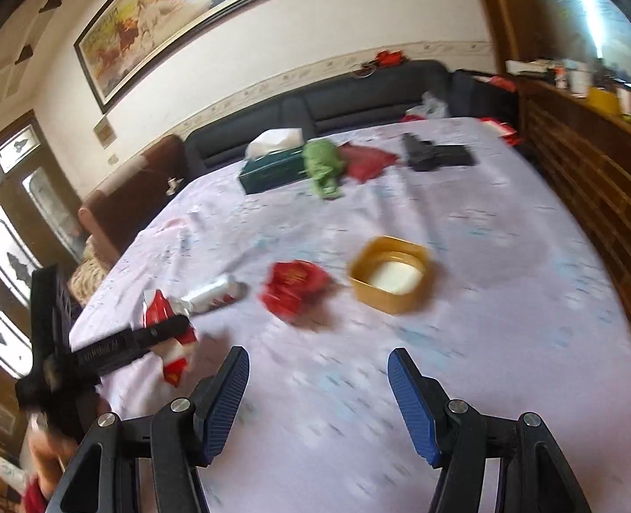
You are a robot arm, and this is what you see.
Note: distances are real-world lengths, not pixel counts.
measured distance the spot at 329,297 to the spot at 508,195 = 10.9 inches
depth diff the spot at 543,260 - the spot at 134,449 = 6.0 inches
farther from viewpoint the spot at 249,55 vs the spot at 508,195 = the spot at 249,55
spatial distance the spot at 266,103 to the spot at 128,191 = 41.3 inches
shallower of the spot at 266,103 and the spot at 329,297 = the spot at 329,297
